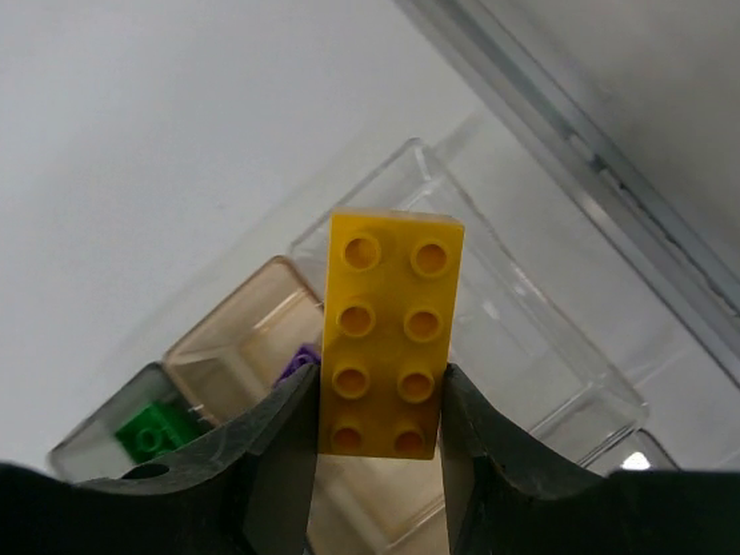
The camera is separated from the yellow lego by twelve centimetres.
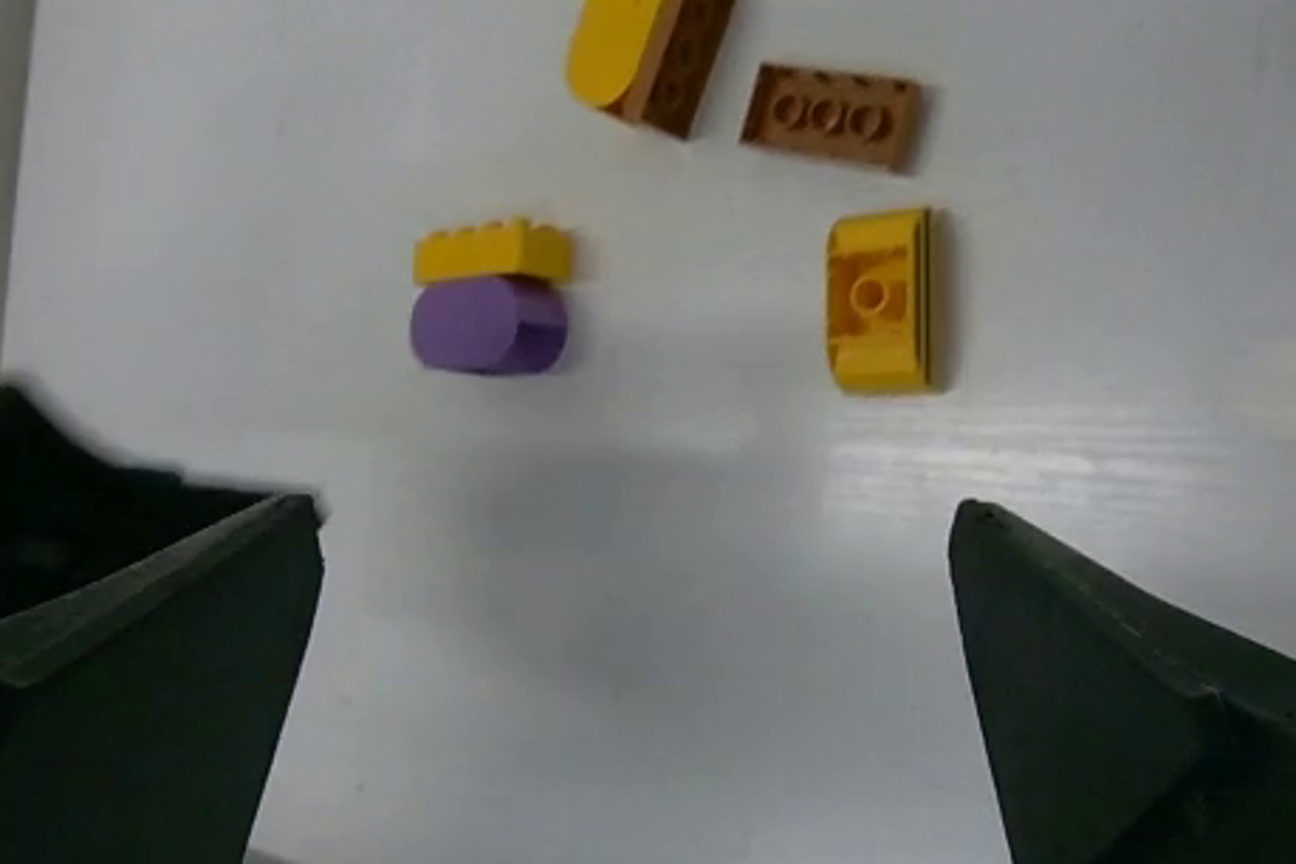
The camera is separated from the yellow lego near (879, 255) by thirty-seven centimetres.
